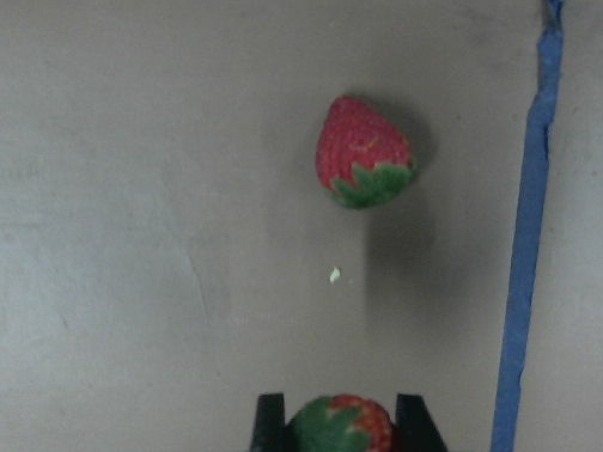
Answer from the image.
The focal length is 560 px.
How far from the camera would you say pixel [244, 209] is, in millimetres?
I'd say 202 millimetres.

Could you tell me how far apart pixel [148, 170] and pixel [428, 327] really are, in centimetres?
I get 12.1 centimetres.

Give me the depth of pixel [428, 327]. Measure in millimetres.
It's roughly 217 millimetres from the lens.

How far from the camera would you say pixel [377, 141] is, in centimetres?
Roughly 17.1 centimetres.

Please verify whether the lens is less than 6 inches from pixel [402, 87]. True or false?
False.

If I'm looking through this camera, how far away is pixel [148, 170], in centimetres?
Somewhere near 19.6 centimetres.

